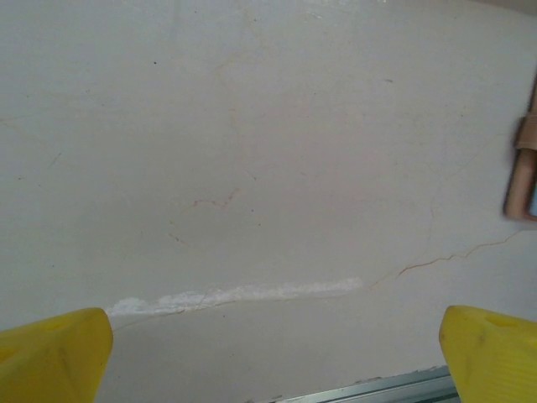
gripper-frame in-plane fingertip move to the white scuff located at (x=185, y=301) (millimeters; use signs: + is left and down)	40, 35
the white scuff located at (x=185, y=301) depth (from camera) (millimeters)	151
